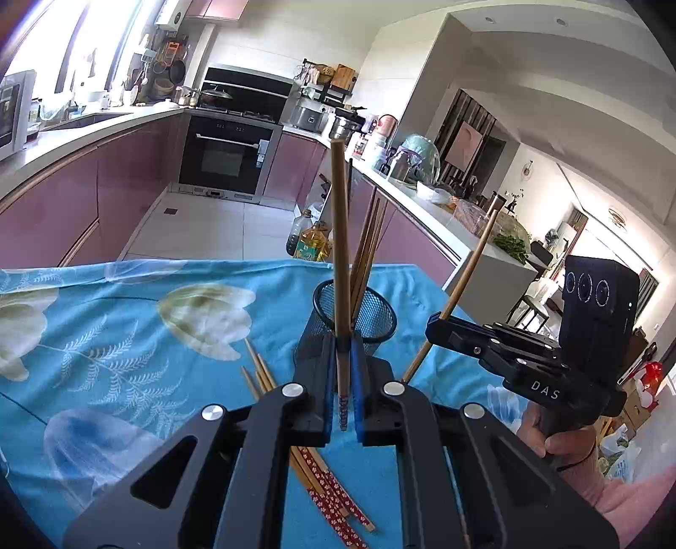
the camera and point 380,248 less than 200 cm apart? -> Yes
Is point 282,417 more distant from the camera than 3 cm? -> Yes
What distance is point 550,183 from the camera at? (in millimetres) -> It's 3466 mm away.
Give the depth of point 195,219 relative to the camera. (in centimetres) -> The depth is 178.6 cm.
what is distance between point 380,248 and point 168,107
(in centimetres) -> ~181.0 cm
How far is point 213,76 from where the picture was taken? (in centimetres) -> Roughly 175.3 cm from the viewpoint.
